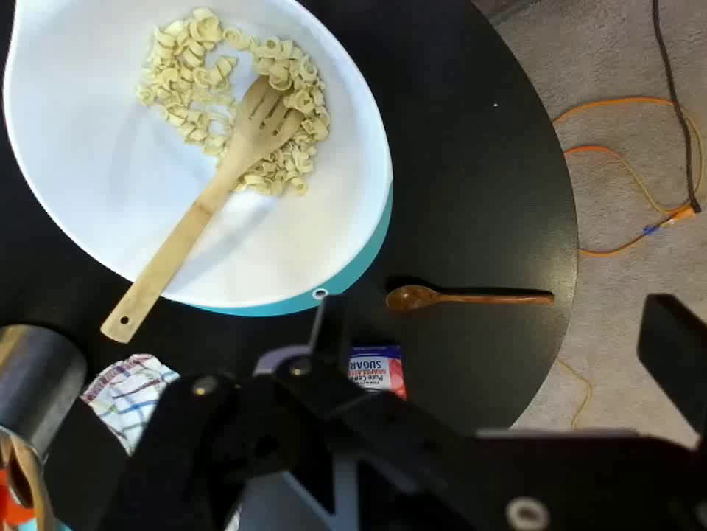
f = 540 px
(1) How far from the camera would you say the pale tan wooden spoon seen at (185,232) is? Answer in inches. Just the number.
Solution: 20.0
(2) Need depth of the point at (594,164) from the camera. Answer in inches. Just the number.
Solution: 56.4
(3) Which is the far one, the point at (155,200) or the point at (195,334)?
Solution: point at (195,334)
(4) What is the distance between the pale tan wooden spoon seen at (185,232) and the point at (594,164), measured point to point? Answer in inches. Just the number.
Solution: 49.5
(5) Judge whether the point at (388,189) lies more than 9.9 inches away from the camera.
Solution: Yep
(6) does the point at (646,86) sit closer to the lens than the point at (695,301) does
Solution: Yep
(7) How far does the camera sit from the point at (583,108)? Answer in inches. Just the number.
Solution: 53.0
